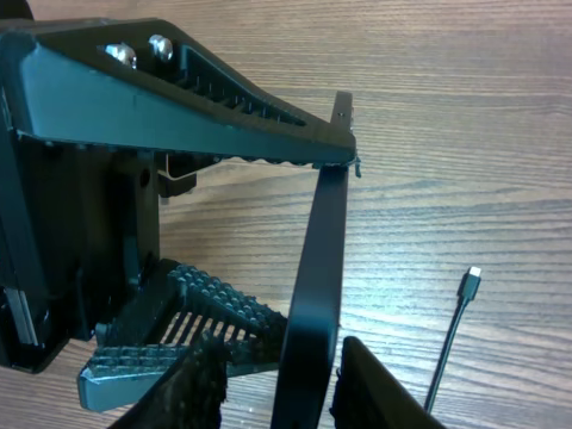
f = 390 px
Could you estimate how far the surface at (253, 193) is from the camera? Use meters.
Depth: 0.353 meters.
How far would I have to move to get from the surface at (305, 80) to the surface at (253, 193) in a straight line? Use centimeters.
Just about 13.4 centimeters.
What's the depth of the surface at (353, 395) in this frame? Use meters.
Estimated at 0.078 meters.
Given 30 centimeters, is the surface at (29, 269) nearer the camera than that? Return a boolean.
True
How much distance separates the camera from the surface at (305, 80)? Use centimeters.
Approximately 39.3 centimeters.
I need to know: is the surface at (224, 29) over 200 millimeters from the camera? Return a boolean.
True
